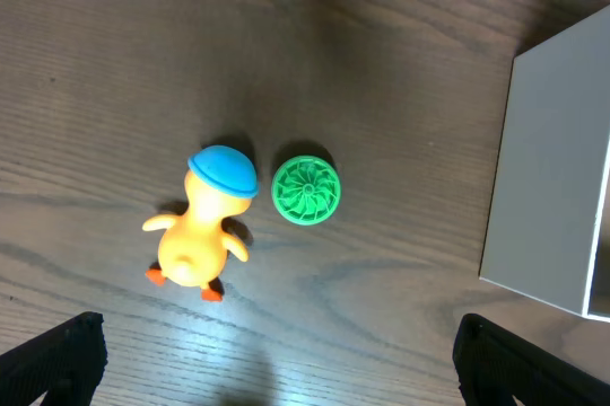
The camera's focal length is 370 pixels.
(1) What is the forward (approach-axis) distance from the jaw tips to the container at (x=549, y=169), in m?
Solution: 0.158 m.
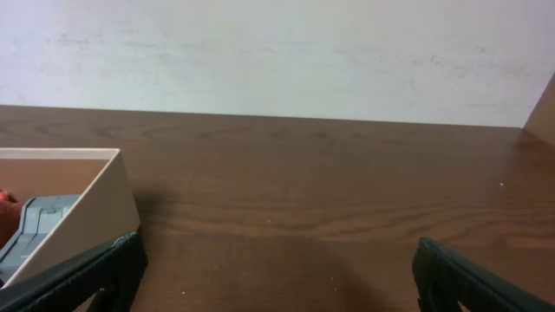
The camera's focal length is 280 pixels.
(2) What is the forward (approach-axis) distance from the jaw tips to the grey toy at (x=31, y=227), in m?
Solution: 0.109 m.
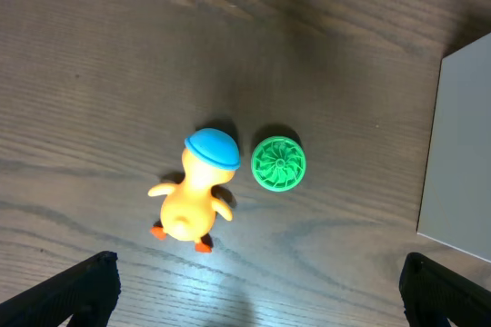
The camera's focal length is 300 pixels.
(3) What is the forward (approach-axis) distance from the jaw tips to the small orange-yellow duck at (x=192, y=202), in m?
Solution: 0.148 m.
